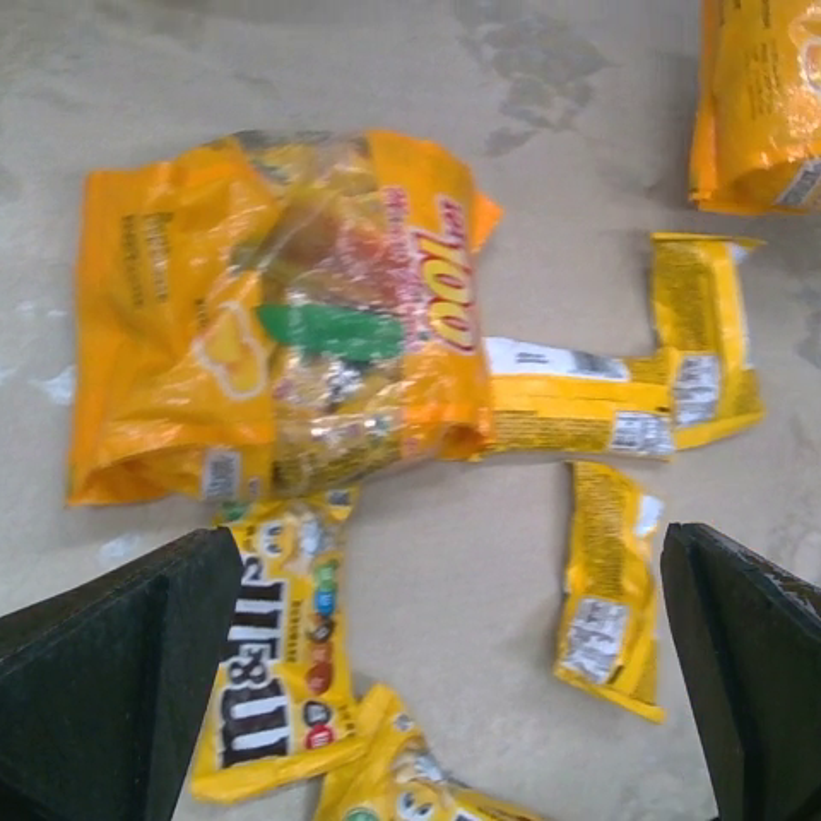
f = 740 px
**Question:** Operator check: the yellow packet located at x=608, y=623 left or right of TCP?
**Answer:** Right

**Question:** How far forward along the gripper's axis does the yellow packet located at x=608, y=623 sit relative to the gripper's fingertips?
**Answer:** Roughly 78 millimetres

